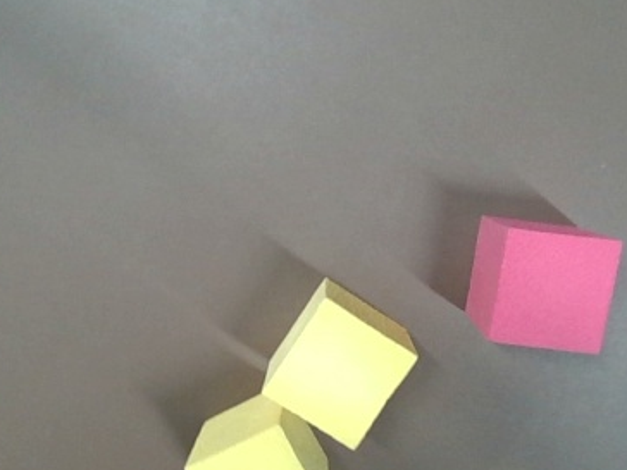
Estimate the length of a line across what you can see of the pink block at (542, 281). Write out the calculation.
Actual size ≈ 6.5 cm
Opposite edges: (532, 346), (552, 224)
Size in the image = √((552 − 532)² + (346 − 224)²) = 124 px
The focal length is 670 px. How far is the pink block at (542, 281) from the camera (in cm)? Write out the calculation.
Distance from the camera = focal length × actual size ÷ size in the image = 670 × 6.5 ÷ 124 = 35.1 cm
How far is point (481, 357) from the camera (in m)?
0.414
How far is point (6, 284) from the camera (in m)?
0.414
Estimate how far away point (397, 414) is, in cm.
42.3
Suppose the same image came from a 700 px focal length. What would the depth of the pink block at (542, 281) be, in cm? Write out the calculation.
Distance from the camera = focal length × actual size ÷ size in the image = 700 × 6.5 ÷ 124 = 36.7 cm
